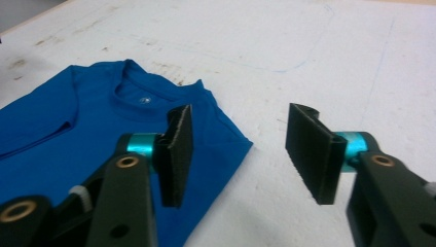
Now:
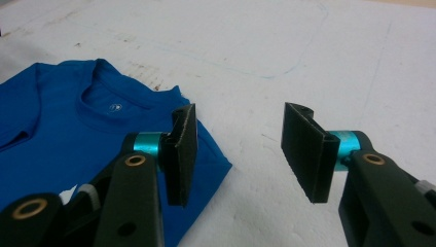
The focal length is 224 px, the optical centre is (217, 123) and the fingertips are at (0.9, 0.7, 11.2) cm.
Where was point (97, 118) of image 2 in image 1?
[129, 110]
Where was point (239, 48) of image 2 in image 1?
[252, 47]
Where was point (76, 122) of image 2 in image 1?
[111, 114]
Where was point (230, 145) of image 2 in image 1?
[250, 129]
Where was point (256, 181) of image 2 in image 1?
[274, 158]
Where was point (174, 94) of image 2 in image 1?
[197, 87]
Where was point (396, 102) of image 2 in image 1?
[399, 89]
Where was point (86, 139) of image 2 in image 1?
[121, 127]
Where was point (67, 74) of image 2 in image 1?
[99, 74]
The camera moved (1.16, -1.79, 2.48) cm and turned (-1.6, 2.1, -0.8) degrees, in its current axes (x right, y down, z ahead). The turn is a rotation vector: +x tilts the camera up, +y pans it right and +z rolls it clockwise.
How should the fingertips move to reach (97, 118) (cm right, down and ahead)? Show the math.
Same point in image 1: (129, 110)
Lens distortion: small, but the shift is too small to rely on once the turn is undone
Depth by eye: about 21.1 cm
Right of the camera = (x - centre x) * depth / focal length = (97 - 217) * 21.1 / 224 = -11.3 cm
Down from the camera = (y - centre y) * depth / focal length = (118 - 123) * 21.1 / 224 = -0.5 cm
From the fingertips = (right, down, depth) - fingertips = (-11.3, -0.5, 21.1) - (0.9, 0.7, 11.2) = (-12.2, -1.2, 9.9) cm
Between the fingers? no
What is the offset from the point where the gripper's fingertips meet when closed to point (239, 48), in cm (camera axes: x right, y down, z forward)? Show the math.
Same point in image 1: (252, 47)
Lens distortion: small
Without the rotation = (252, 47) rotated by (1.6, -2.1, 0.8) degrees = (245, 41)
Disparity in y = 41 - 48 = -7 px, too small to triangulate
Depth by eye: about 26.5 cm
Right of the camera = (x - centre x) * depth / focal length = (239 - 217) * 26.5 / 224 = 2.6 cm
Down from the camera = (y - centre y) * depth / focal length = (48 - 123) * 26.5 / 224 = -8.9 cm
From the fingertips = (right, down, depth) - fingertips = (2.6, -8.9, 26.5) - (0.9, 0.7, 11.2) = (1.7, -9.6, 15.3) cm
Between the fingers? no
